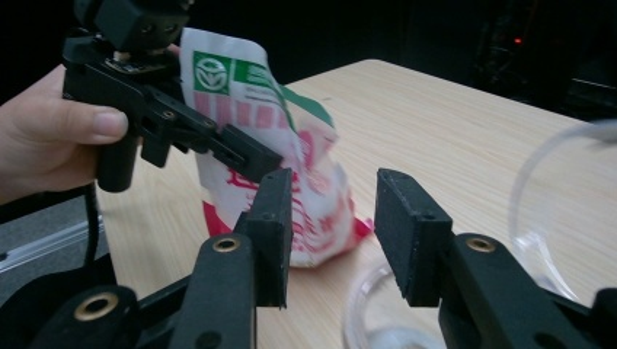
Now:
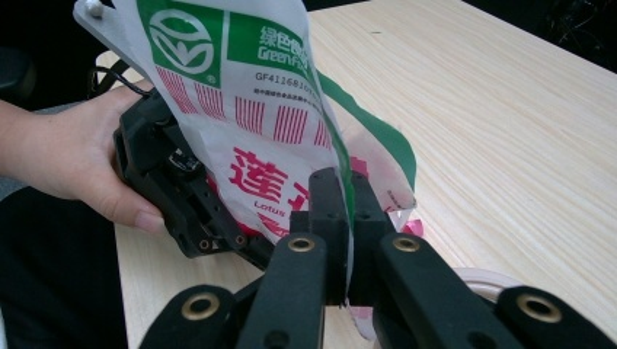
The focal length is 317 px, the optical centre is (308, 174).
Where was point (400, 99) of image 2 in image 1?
[355, 149]
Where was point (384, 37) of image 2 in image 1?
[335, 101]
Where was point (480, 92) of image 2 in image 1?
[420, 133]
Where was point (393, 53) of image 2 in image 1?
[344, 113]
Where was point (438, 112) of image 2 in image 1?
[387, 154]
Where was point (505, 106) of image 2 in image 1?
[441, 141]
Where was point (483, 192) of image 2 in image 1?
hidden
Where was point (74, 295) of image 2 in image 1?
out of view
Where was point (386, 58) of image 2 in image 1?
[338, 118]
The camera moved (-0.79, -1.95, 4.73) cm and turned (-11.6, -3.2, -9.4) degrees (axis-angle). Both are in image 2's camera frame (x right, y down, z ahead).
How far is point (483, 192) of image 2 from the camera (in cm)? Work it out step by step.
Same point in image 1: hidden, so can't triangulate
Depth ≈ 27.3 cm
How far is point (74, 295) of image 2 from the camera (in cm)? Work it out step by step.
Same point in image 1: out of view, so can't triangulate
Depth ≈ 26.5 cm
